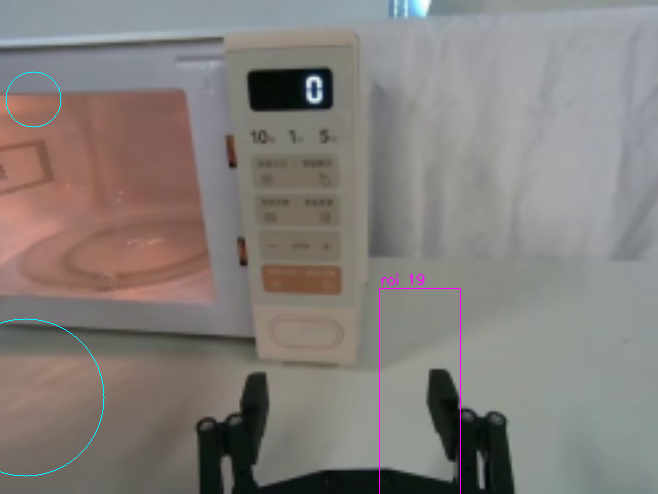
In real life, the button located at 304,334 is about 6 cm long.
